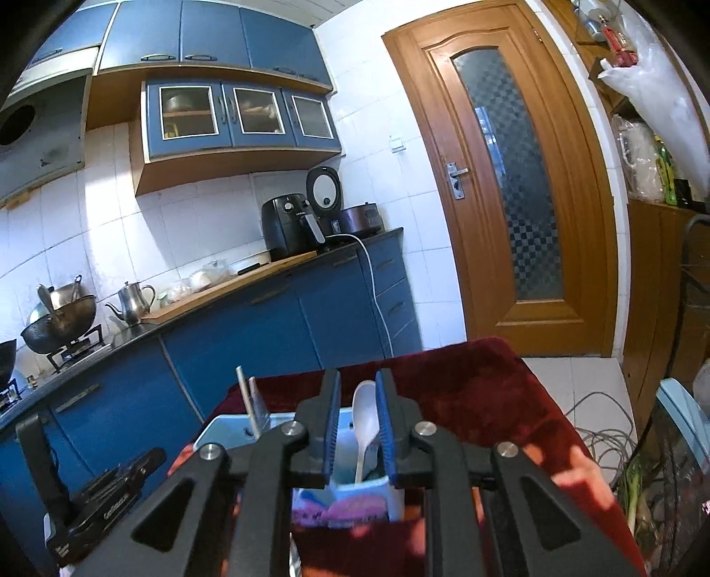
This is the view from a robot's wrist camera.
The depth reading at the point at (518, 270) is 113 cm.
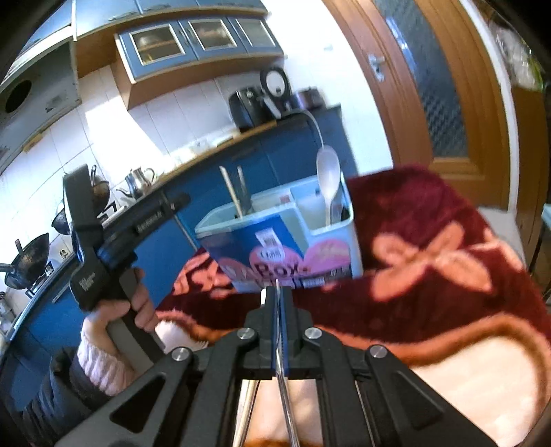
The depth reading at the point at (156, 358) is 16 cm.
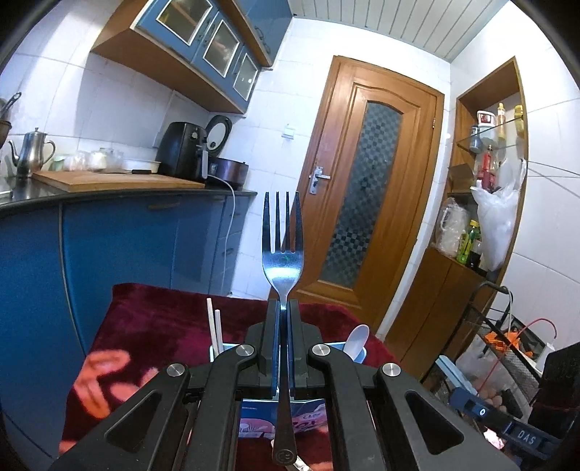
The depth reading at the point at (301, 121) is 131 cm.
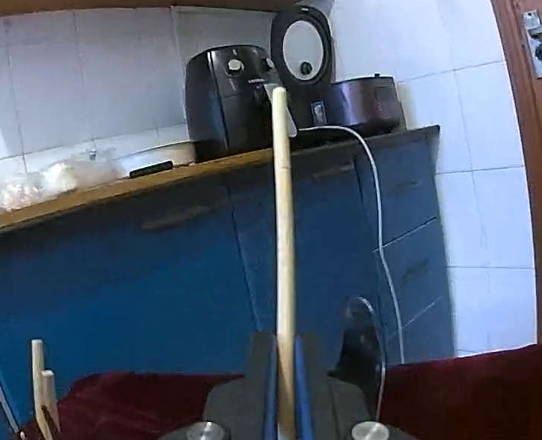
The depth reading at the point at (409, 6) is 124 cm.
